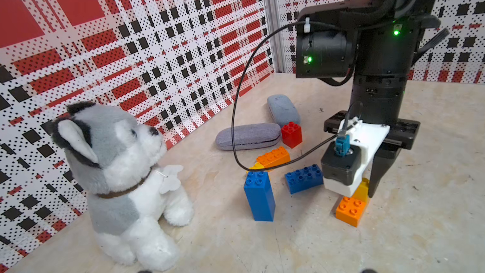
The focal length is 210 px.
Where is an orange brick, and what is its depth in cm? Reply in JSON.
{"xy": [351, 209], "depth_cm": 32.0}
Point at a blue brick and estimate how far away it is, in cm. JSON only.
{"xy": [258, 188], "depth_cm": 30.8}
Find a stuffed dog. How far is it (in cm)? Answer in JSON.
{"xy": [114, 149], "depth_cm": 25.7}
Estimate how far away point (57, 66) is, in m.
0.411
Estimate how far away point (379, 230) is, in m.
0.302
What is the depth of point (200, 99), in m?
0.682
